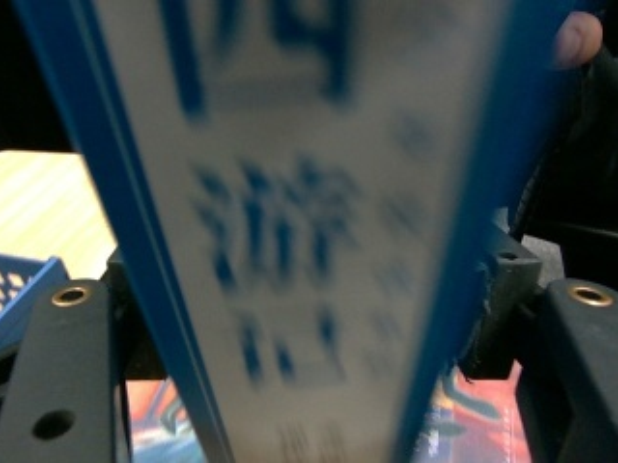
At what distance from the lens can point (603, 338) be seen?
0.275 ft

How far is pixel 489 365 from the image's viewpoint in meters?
0.114

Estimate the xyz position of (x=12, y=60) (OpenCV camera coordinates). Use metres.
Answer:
(-0.906, -0.524, 1.203)

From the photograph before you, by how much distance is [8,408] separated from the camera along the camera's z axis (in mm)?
58

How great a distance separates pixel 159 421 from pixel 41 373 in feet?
0.605

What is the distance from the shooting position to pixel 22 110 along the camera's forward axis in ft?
4.254

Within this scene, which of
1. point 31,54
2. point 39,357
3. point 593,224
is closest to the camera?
point 39,357

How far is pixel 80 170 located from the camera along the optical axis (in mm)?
525

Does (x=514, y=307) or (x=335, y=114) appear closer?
(x=335, y=114)

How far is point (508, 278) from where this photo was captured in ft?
0.340

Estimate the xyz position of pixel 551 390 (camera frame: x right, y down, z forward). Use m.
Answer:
(0.053, 0.035, 0.097)

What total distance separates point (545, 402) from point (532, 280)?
0.027m

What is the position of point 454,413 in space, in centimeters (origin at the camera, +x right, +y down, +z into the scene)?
(9.0, 11.3, 26.6)

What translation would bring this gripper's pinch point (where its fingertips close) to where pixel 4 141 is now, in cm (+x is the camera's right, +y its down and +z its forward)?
(-101.8, -29.8, 121.4)

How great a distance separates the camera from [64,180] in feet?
1.666

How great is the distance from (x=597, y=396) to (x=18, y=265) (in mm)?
298

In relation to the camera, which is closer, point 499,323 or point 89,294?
point 89,294

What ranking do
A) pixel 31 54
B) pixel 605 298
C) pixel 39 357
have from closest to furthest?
pixel 39 357, pixel 605 298, pixel 31 54

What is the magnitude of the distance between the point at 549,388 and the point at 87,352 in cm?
9.7

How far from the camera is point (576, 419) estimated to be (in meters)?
0.078

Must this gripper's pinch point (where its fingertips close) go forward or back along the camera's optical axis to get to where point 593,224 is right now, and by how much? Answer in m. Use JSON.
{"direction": "forward", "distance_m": 0.267}

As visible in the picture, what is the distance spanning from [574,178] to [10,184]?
1.995ft

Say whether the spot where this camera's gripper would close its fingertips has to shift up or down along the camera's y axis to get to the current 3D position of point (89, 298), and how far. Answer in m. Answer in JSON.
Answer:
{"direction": "down", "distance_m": 0.019}

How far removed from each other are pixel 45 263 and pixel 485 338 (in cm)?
25.2

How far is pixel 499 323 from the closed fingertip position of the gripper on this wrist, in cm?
5.9

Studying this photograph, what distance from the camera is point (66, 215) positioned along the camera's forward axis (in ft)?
1.468

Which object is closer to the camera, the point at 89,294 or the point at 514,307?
the point at 89,294
